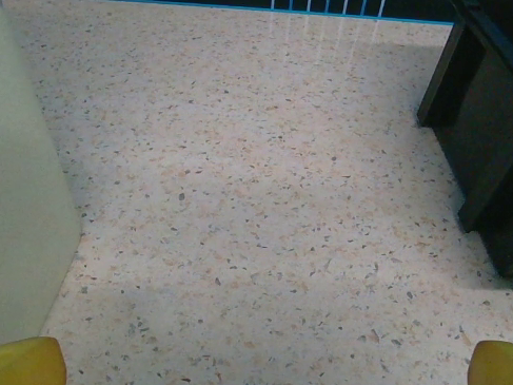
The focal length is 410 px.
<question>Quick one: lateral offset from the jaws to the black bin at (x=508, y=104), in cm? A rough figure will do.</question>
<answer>Right: 11 centimeters.</answer>
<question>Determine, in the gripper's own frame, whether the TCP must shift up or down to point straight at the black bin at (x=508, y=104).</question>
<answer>Up.</answer>
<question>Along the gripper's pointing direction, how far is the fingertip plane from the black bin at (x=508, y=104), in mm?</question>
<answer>Around 127 millimeters.</answer>
